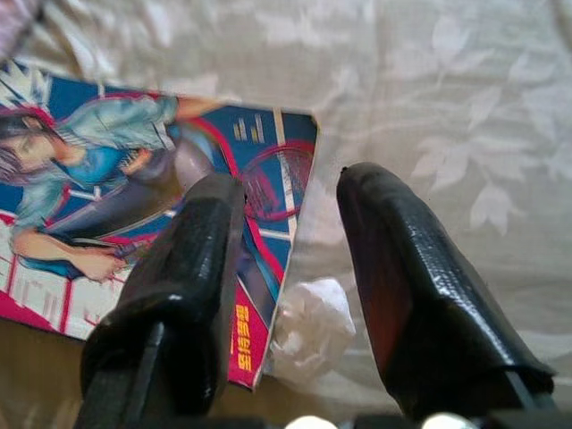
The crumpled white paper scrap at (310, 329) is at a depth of 16.5 centimeters.
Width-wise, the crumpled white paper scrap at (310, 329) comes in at 3.6 centimeters.
